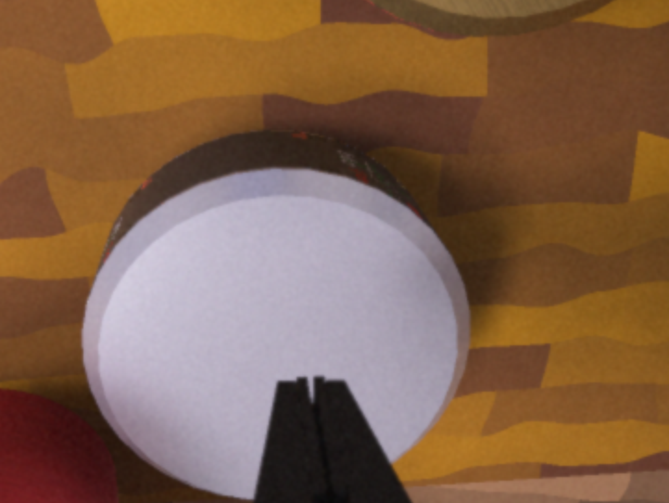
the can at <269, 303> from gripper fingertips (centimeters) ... 5.2
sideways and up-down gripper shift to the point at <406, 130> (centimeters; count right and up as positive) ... 3.1, 1.7
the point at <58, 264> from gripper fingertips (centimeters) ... 10.3
